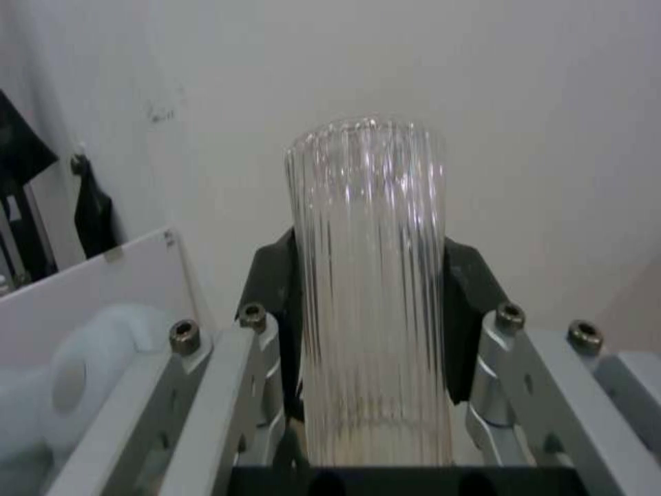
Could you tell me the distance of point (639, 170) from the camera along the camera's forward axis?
0.442m

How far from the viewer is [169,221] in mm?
1071

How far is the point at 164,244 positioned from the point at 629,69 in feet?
3.497

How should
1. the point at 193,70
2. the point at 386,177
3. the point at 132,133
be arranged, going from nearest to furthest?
the point at 386,177 → the point at 193,70 → the point at 132,133

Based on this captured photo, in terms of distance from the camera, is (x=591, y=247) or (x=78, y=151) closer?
(x=591, y=247)

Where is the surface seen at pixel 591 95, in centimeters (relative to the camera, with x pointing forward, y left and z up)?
(45.0, -35.0, 15.5)

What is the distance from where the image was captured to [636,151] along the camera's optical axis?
1.441 feet

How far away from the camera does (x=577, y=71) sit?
452 mm

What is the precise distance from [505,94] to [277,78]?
0.445 metres

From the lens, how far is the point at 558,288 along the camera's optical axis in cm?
52.6

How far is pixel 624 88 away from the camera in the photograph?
43.1 cm

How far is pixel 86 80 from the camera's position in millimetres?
1131

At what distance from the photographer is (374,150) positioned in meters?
0.108

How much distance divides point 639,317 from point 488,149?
0.276 meters

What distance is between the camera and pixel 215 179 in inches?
35.59

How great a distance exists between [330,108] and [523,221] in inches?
14.97

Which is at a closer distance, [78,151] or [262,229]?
[262,229]

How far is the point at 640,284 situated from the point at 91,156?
5.163 ft

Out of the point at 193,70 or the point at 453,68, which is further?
the point at 193,70

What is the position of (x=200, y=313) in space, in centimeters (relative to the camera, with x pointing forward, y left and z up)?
(108.3, 42.4, -15.7)

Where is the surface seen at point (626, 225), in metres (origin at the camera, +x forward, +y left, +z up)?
(0.462, -0.408, 0.024)

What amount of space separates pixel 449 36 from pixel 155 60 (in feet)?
2.570

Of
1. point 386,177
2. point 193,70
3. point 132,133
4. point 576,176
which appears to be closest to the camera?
point 386,177
